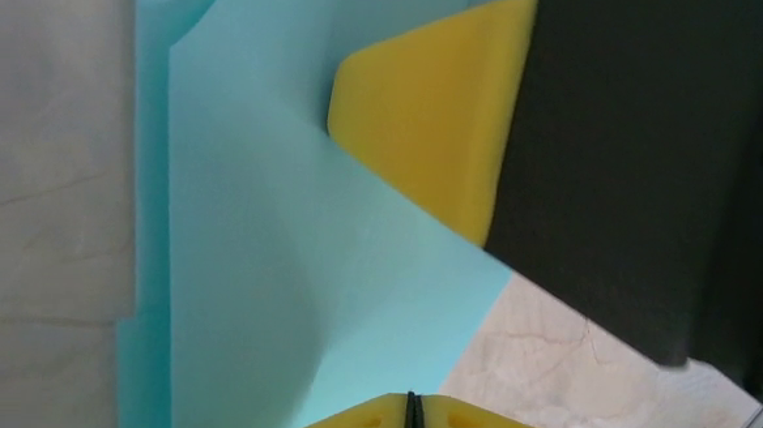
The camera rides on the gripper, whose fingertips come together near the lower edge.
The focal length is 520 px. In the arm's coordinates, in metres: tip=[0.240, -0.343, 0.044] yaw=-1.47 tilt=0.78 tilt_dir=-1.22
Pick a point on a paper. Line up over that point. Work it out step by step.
Paper: pixel (323, 296)
Going straight down, the gripper lands at: (331, 367)
Offset right in the image ~ -0.001 m
Offset up in the image ~ 0.017 m
Image right, in the arm's axes = (cos(yaw), sin(yaw)) = (cos(-1.47), sin(-1.47)) = (0.101, -0.995)
Image up, in the arm's axes = (-sin(yaw), cos(yaw)) = (0.995, 0.101)
Move = offset right * image right + offset up * image up = -0.001 * (0.101, -0.995) + 0.017 * (0.995, 0.101) = (0.017, 0.003) m
Target = tip + move = (0.240, -0.343) + (0.017, 0.003) = (0.257, -0.340) m
Distance to move = sqrt(0.017**2 + 0.003**2) = 0.017 m
Already lined up (within 0.02 m)? 0.017 < 0.02, so yes
